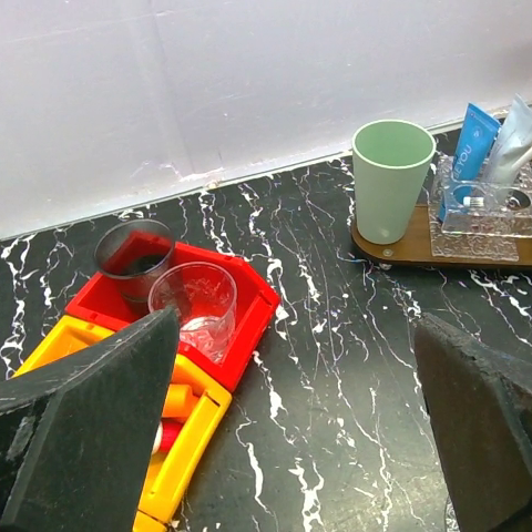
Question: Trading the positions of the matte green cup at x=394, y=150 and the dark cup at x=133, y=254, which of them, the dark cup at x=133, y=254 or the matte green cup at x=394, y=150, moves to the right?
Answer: The dark cup

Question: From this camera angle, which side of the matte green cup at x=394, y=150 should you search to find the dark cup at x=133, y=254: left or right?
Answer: Left

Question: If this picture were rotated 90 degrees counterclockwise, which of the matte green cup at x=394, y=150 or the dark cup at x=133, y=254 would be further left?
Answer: The matte green cup

